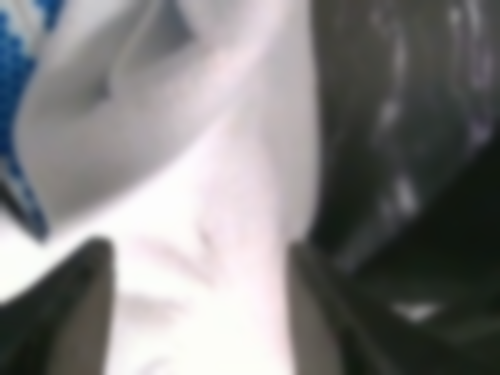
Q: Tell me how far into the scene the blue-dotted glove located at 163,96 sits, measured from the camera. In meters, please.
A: The scene depth at the blue-dotted glove located at 163,96 is 0.17 metres.
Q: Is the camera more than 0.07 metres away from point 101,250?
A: Yes
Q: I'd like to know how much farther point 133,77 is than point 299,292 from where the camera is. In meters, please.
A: The front-to-back separation from point 299,292 back to point 133,77 is 0.06 metres.
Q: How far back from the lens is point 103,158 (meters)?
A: Point 103,158 lies at roughly 0.17 metres from the camera.
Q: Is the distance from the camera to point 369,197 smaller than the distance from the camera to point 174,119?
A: No
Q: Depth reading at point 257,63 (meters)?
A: The camera's distance to point 257,63 comes out to 0.20 metres.
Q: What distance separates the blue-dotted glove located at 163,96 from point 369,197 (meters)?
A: Going straight from the blue-dotted glove located at 163,96 to point 369,197 covers 0.14 metres.
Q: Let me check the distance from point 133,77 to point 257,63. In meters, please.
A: distance from point 133,77 to point 257,63 is roughly 0.04 metres
